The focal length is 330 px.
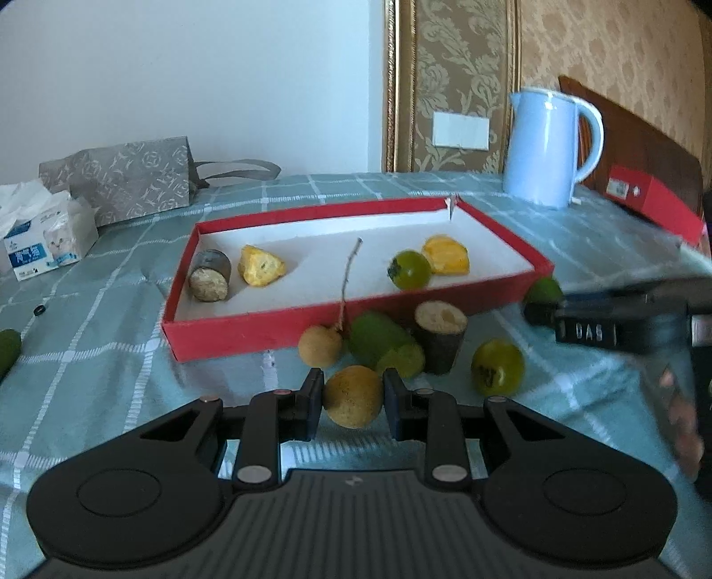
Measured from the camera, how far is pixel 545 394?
7.09 inches

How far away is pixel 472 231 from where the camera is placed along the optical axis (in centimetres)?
38.2

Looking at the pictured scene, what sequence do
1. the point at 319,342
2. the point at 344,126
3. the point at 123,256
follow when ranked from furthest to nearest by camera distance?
the point at 344,126 → the point at 123,256 → the point at 319,342

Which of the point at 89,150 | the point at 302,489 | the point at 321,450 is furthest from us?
the point at 89,150

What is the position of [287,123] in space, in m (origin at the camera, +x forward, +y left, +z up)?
(0.728, 0.163, 0.424)

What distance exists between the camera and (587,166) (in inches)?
20.46

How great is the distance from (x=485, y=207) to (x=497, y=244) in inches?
7.76

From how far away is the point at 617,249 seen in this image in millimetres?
402

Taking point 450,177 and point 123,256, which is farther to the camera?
point 450,177

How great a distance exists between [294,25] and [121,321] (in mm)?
767

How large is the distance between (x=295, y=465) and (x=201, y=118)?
797 mm

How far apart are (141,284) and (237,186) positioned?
356 millimetres

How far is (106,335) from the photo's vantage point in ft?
0.723

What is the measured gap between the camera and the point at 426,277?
0.886ft

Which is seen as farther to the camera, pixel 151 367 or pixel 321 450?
pixel 151 367

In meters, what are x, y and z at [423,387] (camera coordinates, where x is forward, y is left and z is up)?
(0.194, -0.042, -0.054)

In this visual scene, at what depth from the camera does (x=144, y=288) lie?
11.08 inches

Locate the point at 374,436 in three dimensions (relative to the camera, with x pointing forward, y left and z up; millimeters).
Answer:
(163, -11, -72)

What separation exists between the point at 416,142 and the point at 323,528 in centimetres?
83.1

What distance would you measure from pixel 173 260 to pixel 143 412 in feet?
0.705

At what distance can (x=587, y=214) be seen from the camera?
1.800 feet

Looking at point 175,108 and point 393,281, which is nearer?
point 393,281

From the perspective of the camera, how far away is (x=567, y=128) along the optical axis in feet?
1.602
